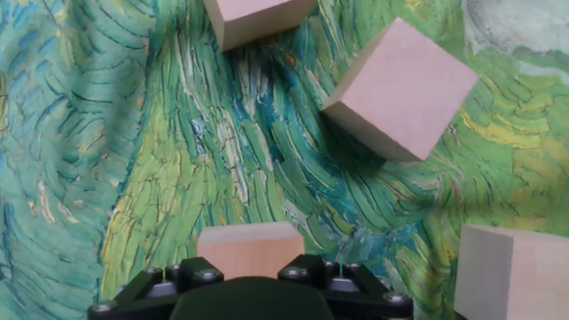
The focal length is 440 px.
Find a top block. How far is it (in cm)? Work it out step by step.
Location: (396, 100)
Edge pixels: (366, 144), (435, 45)
Apparent size = sqrt((435 - 366)**2 + (144 - 45)**2) = 121 px
True size ~ 7.1 cm
Depth = focal length * true size / apparent size = 440 * 7.1 / 121 = 25.8 cm
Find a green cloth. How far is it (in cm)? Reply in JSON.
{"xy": [130, 137], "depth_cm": 28.8}
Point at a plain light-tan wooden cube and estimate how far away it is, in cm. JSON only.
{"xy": [513, 261], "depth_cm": 24.5}
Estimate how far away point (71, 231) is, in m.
0.283
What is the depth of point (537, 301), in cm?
24.5
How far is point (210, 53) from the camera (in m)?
0.293
